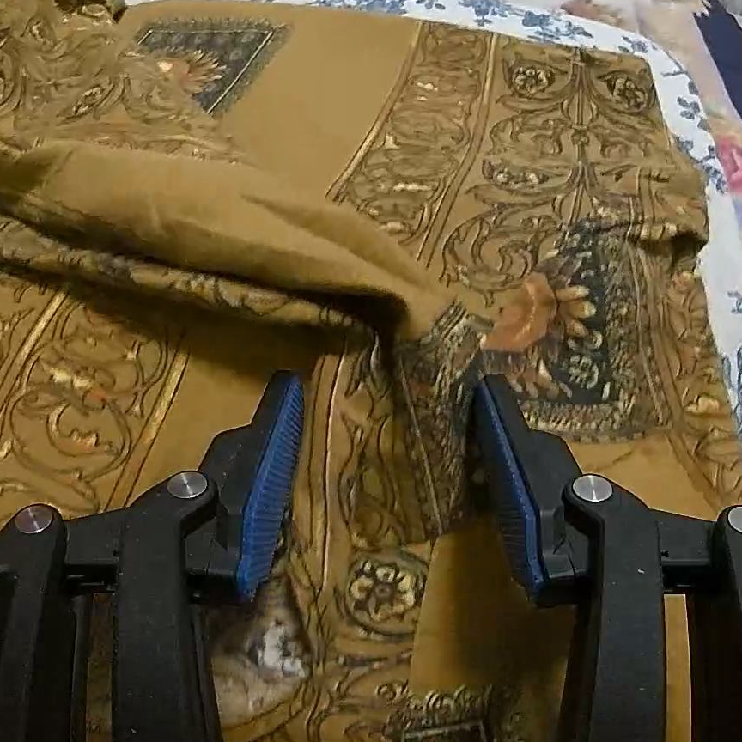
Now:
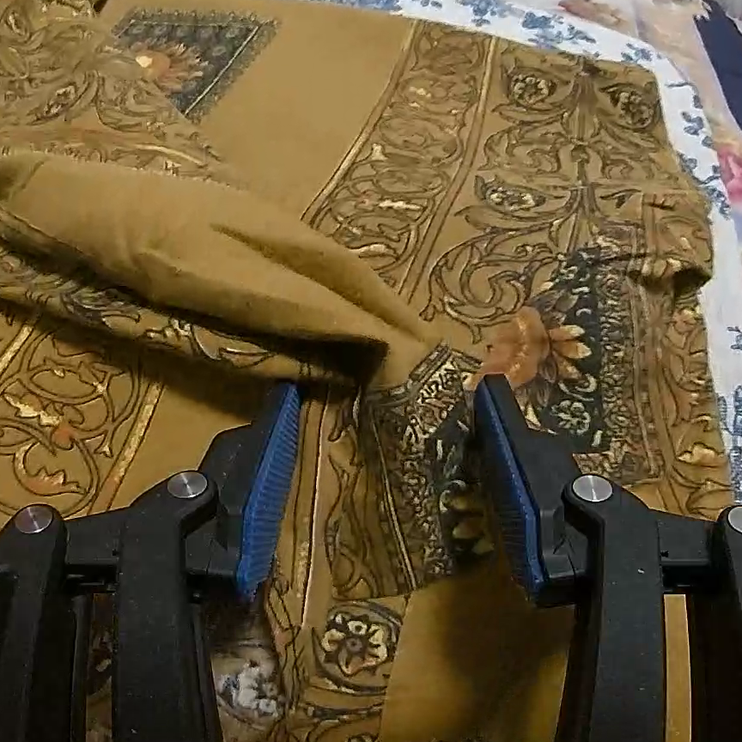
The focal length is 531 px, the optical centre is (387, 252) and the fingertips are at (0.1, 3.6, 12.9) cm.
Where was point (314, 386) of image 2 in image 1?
[331, 334]
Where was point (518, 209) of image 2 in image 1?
[523, 187]
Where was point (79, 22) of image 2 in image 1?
[100, 31]
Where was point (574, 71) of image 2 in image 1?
[572, 62]
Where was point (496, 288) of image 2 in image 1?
[506, 257]
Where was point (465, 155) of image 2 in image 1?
[472, 141]
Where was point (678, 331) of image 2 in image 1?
[678, 291]
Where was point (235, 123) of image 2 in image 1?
[255, 121]
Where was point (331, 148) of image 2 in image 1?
[347, 137]
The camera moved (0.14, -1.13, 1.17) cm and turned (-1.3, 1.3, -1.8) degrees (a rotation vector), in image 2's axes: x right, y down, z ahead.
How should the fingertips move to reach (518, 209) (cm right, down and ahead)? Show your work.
Same point in image 1: (523, 187)
Lens distortion: small
Without the rotation = (523, 187) rotated by (1.3, -1.3, 1.8) degrees = (513, 179)
Disparity in y = 179 − 209 = -30 px
Pixels from centre = 179 − 252 = -73 px
Depth = (focal length × move down − pixels from centre × move ahead) / disparity = (531 × (-1.13) − (-73) × 1.17) / (-30) = (-600.03 − (-85.41)) / (-30) = -514.62 / (-30) = 17.2 cm
Right of the camera = (x − centre x) × depth / focal length = (518 − 387) × 17.2 / 531 = 4.2 cm
Down from the camera = (y − centre y) × depth / focal length = (209 − 252) × 17.2 / 531 = -1.4 cm
From the fingertips = (right, down, depth) − fingertips = (4.2, -1.4, 17.2) − (0.1, 3.6, 12.9) = (4.1, -5.0, 4.3) cm
Between the fingers? no
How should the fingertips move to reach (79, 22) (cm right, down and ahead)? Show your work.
Same point in image 1: (100, 31)
Lens distortion: too large to triangulate
Depth by eye ≈ 21.5 cm
Right of the camera ≈ -15.4 cm
Down from the camera ≈ -11.5 cm
From the fingertips = (right, down, depth) − fingertips = (-15.4, -11.5, 21.5) − (0.1, 3.6, 12.9) = (-15.5, -15.1, 8.6) cm
Between the fingers? no
